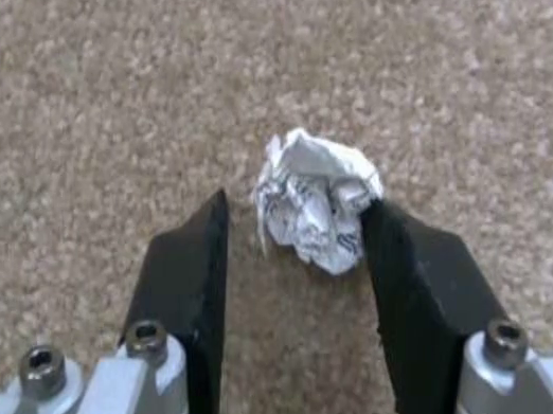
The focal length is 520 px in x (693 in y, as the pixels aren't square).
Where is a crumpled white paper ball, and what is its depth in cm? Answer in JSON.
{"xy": [316, 198], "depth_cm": 13.1}
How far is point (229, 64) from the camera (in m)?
0.154
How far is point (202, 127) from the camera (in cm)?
14.9
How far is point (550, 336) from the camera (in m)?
0.139
